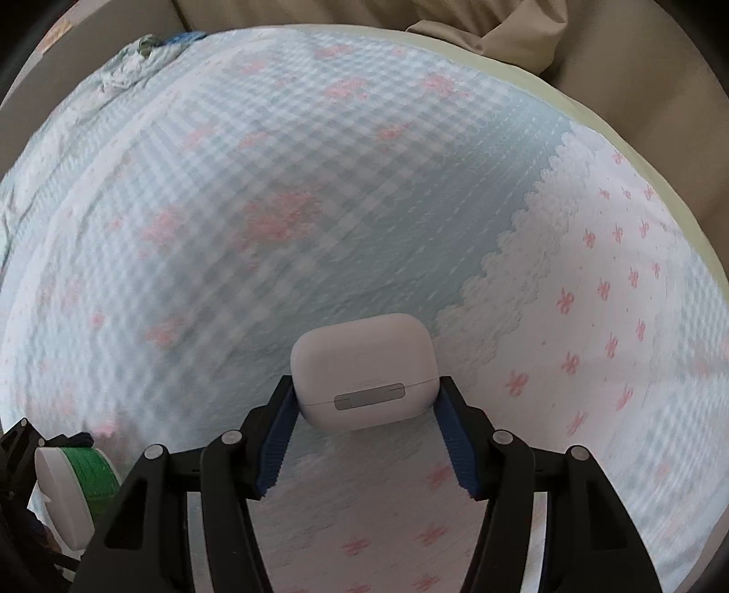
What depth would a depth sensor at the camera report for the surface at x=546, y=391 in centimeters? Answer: 11.8
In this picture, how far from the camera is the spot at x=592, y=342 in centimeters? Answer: 12.1
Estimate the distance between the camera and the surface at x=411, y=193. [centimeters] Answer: 15.5
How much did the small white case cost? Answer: The photo can't tell.
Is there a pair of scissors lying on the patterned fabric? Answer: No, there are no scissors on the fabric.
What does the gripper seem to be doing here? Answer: It seems to be gripping a small rounded white case, either picking it up from or placing it on the patterned fabric.
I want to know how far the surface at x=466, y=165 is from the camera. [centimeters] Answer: 16.0
